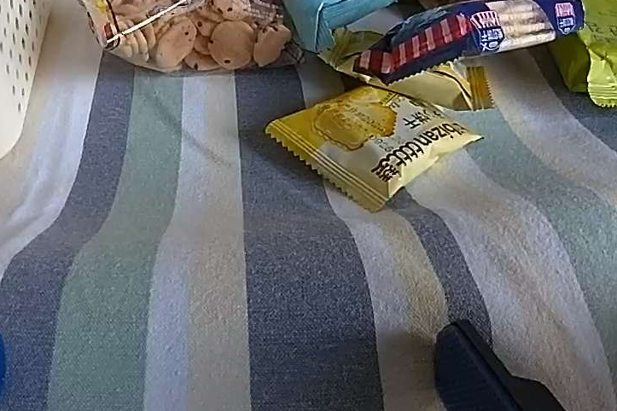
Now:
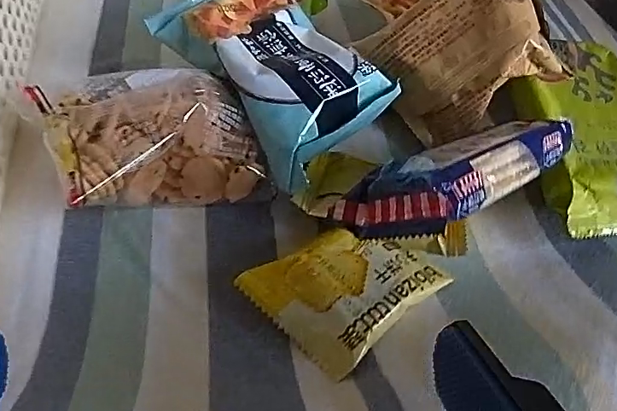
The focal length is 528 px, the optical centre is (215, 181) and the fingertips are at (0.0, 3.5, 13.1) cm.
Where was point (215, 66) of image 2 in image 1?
out of view
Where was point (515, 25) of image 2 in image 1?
out of view
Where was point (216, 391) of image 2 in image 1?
[251, 220]
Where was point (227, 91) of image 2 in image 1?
out of view
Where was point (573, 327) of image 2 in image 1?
[607, 178]
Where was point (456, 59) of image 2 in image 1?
out of view
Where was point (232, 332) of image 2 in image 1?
[265, 175]
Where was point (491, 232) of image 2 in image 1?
[514, 104]
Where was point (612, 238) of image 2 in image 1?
out of view
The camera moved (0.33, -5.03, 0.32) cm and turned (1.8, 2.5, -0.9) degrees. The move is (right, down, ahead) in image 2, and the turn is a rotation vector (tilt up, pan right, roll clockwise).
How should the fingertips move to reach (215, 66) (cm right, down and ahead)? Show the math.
Same point in image 1: out of view, so can't triangulate
Estimated depth ≈ 22.7 cm
Right of the camera = (x - centre x) · depth / focal length = (215 - 215) · 22.7 / 528 = 0.0 cm
Down from the camera = (y - centre y) · depth / focal length = (66 - 181) · 22.7 / 528 = -4.9 cm
Offset = (right, down, depth) - fingertips = (0.0, -4.9, 22.7) - (0.0, 3.5, 13.1) = (0.0, -8.4, 9.6) cm
If I closed now, would that point be between the fingertips? no
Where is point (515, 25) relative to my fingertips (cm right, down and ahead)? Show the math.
Same point in image 1: out of view, so can't triangulate
Estimated depth ≈ 21.0 cm
Right of the camera ≈ 14.0 cm
Down from the camera ≈ -7.3 cm
Offset = (right, down, depth) - fingertips = (14.0, -7.3, 21.0) - (0.0, 3.5, 13.1) = (14.0, -10.8, 7.9) cm
If I closed now, would that point be between the fingertips? no
